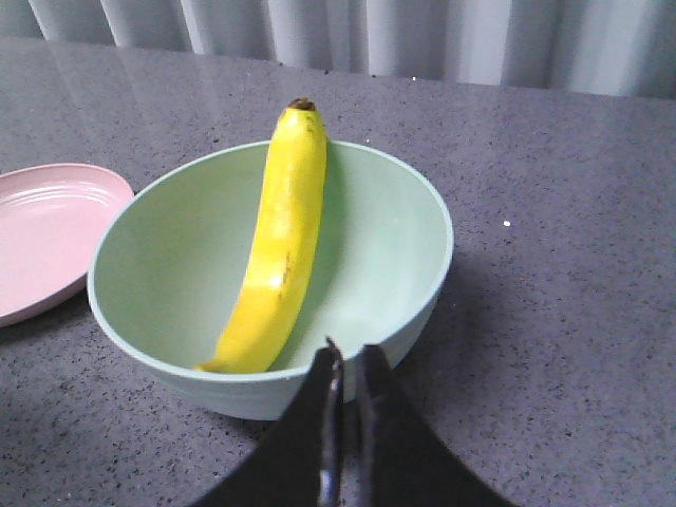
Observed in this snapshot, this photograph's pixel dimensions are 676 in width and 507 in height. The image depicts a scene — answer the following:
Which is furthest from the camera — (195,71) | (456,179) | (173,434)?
(195,71)

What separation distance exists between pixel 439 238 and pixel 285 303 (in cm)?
10.3

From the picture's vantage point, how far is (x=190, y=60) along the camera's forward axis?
736 mm

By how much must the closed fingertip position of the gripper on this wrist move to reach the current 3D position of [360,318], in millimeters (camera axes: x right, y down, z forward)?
(12, 19, 230)

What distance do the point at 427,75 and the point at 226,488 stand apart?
2.141 feet

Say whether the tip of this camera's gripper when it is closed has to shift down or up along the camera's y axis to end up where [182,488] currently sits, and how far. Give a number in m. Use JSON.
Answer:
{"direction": "down", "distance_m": 0.100}

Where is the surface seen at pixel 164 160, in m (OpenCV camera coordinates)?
(-0.185, -0.086, 0.540)

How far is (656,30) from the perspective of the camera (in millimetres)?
528

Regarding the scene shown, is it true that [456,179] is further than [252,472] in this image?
Yes

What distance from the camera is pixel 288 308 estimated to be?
0.322m

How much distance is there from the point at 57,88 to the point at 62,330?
460 mm

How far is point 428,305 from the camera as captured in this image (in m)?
0.243

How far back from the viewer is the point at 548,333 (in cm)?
34.1

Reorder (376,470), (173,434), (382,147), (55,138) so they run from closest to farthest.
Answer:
(376,470), (173,434), (382,147), (55,138)

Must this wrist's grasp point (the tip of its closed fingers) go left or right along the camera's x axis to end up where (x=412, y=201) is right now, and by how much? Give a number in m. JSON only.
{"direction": "right", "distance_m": 0.043}

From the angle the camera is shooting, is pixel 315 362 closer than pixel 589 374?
Yes

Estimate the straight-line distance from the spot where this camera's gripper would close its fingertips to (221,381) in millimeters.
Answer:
116

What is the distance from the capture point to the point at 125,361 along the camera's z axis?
346 millimetres

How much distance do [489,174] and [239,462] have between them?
0.329 metres

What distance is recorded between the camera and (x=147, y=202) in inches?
12.87

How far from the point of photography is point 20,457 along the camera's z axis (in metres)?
0.300

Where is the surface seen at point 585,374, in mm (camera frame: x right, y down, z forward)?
(147, 80, 316)

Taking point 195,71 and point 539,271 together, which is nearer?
point 539,271

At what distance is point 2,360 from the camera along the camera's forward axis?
0.355 meters

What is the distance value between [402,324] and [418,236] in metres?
0.101

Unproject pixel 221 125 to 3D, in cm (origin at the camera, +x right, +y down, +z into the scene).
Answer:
(-13.7, -13.3, 58.7)

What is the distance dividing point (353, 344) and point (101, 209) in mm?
280
